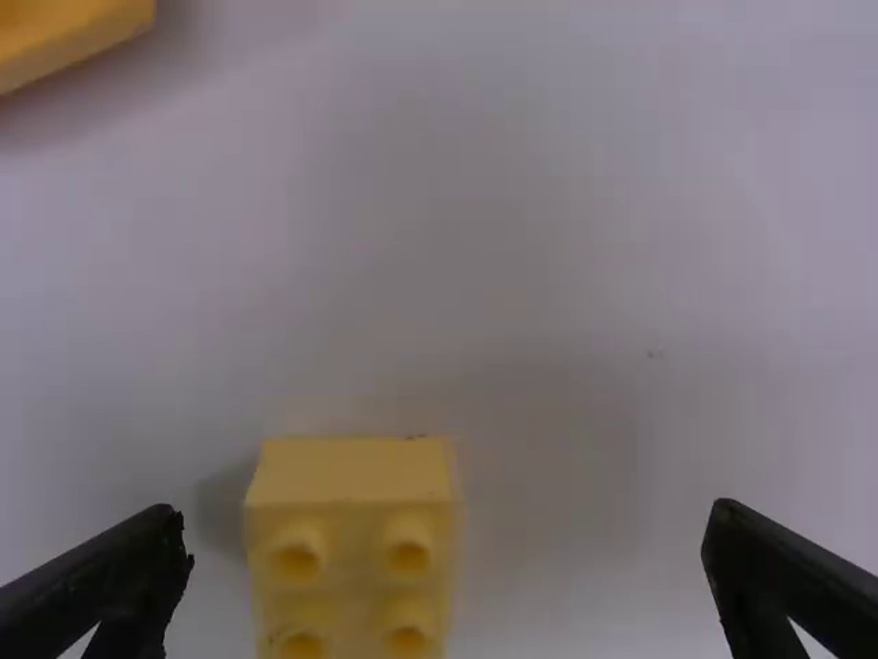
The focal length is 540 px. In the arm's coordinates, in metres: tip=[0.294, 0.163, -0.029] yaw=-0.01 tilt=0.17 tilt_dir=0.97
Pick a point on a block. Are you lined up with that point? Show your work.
Block: at (351, 521)
Spot straight below the gripper: (444, 533)
Gap right in the image ≈ -0.014 m
Gap up in the image ≈ 0.013 m
Image right, in the arm's axes = (cos(yaw), sin(yaw)) = (cos(-0.01), sin(-0.01)) = (1.000, -0.010)
Image up, in the arm's axes = (-sin(yaw), cos(yaw)) = (0.010, 1.000)
Move = gap right × image right + gap up × image up = -0.014 × (1.000, -0.010) + 0.013 × (0.010, 1.000) = (-0.014, 0.013) m
New position = tip + move = (0.294, 0.163) + (-0.014, 0.013) = (0.280, 0.176) m
Length of the move = √((-0.014)² + 0.013²) = 0.019 m
Lined up (within 0.02 m)? 0.019 < 0.02, so yes
